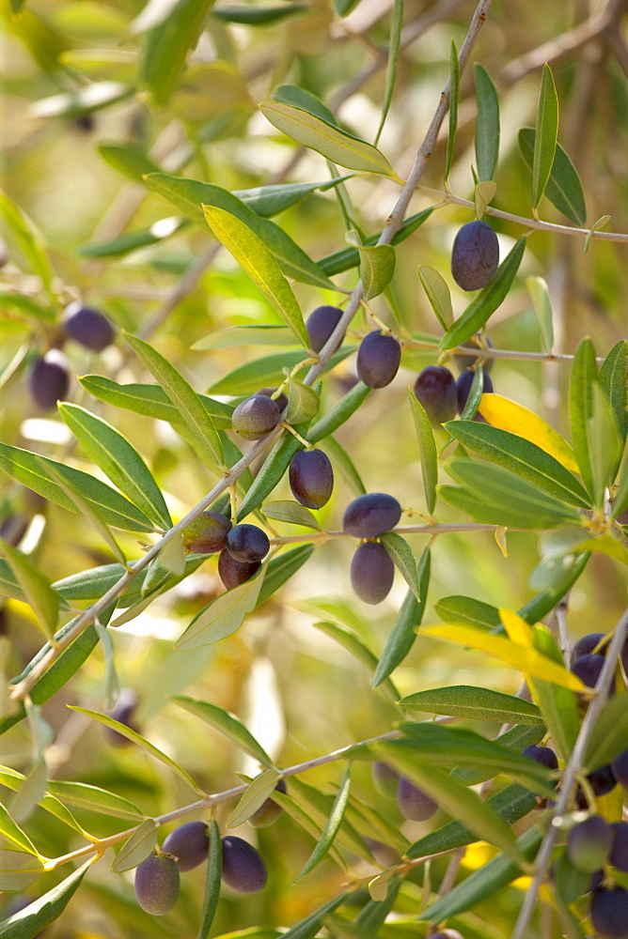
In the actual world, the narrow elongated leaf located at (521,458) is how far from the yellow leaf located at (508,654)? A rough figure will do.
About 6 centimeters.
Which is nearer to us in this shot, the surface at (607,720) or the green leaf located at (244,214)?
The surface at (607,720).
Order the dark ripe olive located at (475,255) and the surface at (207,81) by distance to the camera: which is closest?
The dark ripe olive located at (475,255).
